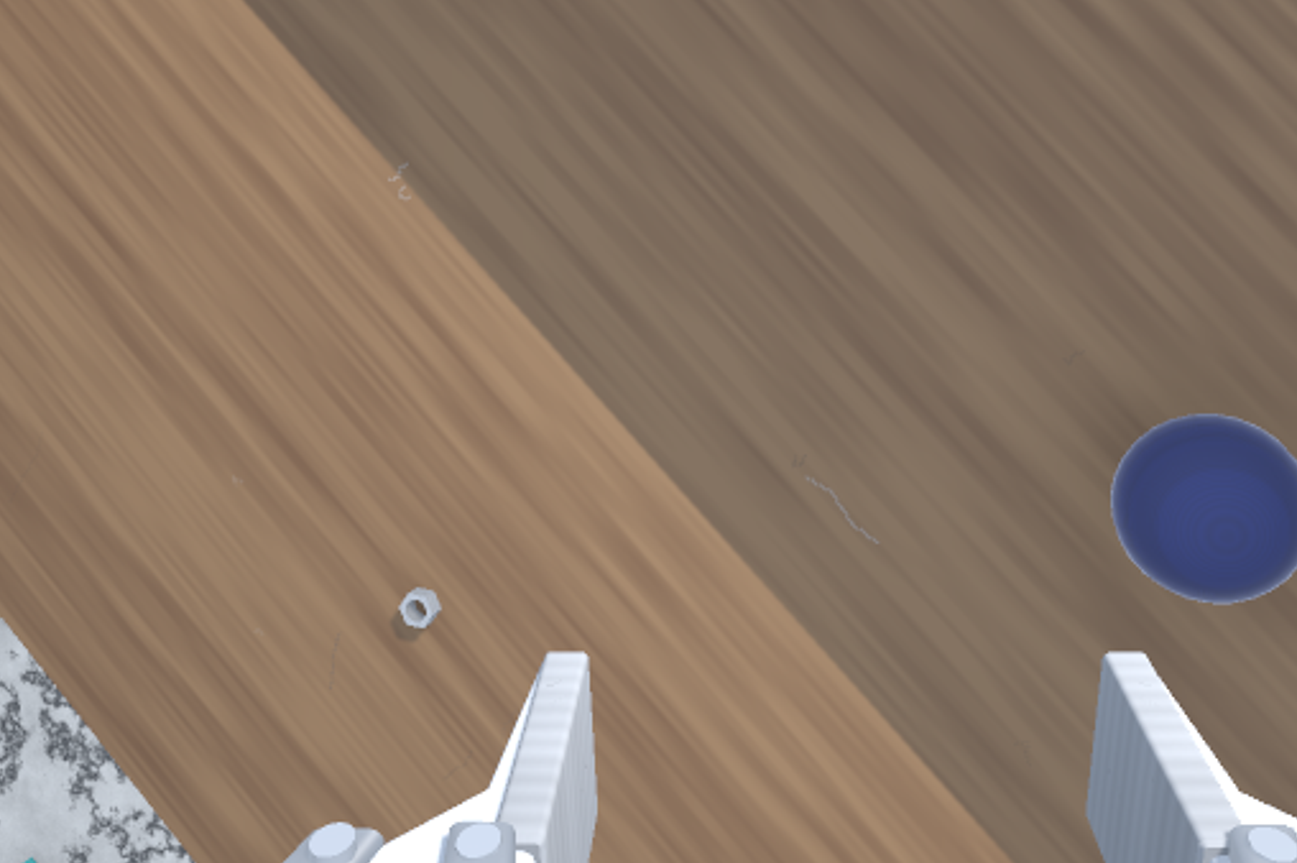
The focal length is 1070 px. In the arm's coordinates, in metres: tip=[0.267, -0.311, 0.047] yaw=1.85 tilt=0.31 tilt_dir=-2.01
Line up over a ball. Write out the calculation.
Ball: at (1214, 509)
Where the gripper would land: (922, 476)
Offset right in the image ≈ 0.061 m
Offset up in the image ≈ 0.007 m, ignoring height (the point only appears below the landing spot because of the viewpoint)
Image right, in the arm's axes = (cos(yaw), sin(yaw)) = (cos(1.85), sin(1.85)) = (-0.276, 0.961)
Image up, in the arm's axes = (-sin(yaw), cos(yaw)) = (-0.961, -0.276)
Move = offset right · image right + offset up · image up = 0.061 · (-0.276, 0.961) + 0.007 · (-0.961, -0.276) = (-0.024, 0.057) m
Goal = tip + move = (0.267, -0.311) + (-0.024, 0.057) = (0.243, -0.254) m
Distance to move = √((-0.024)² + 0.057²) = 0.062 m
Lined up already (within 0.02 m)? 0.062 ≥ 0.02, so no
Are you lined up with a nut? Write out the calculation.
Nut: at (414, 614)
Where the gripper would land: (922, 476)
Offset right in the image ≈ -0.148 m
Offset up in the image ≈ -0.050 m
Image right, in the arm's axes = (cos(yaw), sin(yaw)) = (cos(1.85), sin(1.85)) = (-0.276, 0.961)
Image up, in the arm's axes = (-sin(yaw), cos(yaw)) = (-0.961, -0.276)
Move = offset right · image right + offset up · image up = -0.148 · (-0.276, 0.961) + (-0.050) · (-0.961, -0.276) = (0.089, -0.128) m
Goal = tip + move = (0.267, -0.311) + (0.089, -0.128) = (0.356, -0.439) m
Distance to move = √(0.089² + (-0.128)²) = 0.156 m
Lined up (within 0.02 m)? 0.156 ≥ 0.02, so no
